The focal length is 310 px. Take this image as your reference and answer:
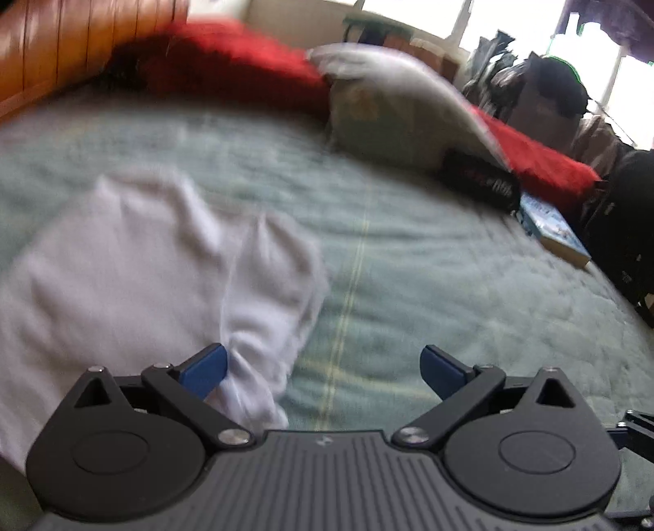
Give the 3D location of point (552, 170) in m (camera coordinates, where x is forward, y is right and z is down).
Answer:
(0.754, 0.754, -0.351)

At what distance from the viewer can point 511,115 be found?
139.6cm

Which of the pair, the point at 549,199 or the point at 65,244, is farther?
the point at 549,199

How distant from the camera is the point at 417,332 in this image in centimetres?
24.3

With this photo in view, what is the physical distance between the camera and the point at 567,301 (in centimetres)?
37.4

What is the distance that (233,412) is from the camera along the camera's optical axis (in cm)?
12.0

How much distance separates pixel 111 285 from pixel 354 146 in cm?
49.1

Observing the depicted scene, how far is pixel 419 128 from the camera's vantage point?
538 mm

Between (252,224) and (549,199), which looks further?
(549,199)

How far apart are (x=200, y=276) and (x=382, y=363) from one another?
139mm

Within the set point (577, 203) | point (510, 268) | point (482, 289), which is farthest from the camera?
point (577, 203)

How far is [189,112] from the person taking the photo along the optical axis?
0.52 meters

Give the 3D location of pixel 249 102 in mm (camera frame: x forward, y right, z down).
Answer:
(613, -173, -404)

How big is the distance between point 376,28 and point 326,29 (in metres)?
0.62

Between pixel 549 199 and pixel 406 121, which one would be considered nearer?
pixel 406 121

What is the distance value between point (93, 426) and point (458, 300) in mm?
313

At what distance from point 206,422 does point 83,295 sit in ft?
0.47

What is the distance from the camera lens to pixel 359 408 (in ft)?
0.59

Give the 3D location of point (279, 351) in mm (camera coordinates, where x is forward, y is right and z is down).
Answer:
(168, -25, 43)

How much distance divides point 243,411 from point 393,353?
0.13m

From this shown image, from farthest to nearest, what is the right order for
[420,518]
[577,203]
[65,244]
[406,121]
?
1. [577,203]
2. [406,121]
3. [65,244]
4. [420,518]

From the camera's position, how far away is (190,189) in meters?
0.25

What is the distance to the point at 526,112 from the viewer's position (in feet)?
4.42
